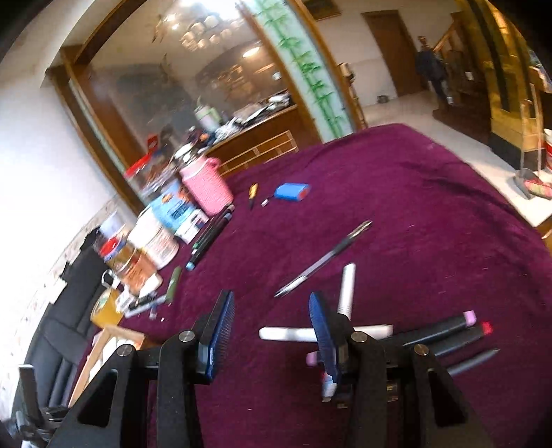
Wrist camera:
Which has more distance from the camera: point (444, 303) or point (261, 261)?
Point (261, 261)
The white cylindrical marker @ (291, 334): less than 50 cm from camera?
Yes
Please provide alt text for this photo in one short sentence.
A robot gripper is positioned above several pens and markers scattered on a table, with containers along one edge.
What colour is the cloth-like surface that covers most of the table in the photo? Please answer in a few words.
Dark purple
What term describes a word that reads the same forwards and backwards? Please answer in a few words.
A palindrome
What's the range from the camera to point (372, 99)?
348.2 cm
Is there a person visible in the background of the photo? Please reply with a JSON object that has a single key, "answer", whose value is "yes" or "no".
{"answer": "yes"}
Tell me the distance from the viewpoint to point (208, 99).
113.9 cm
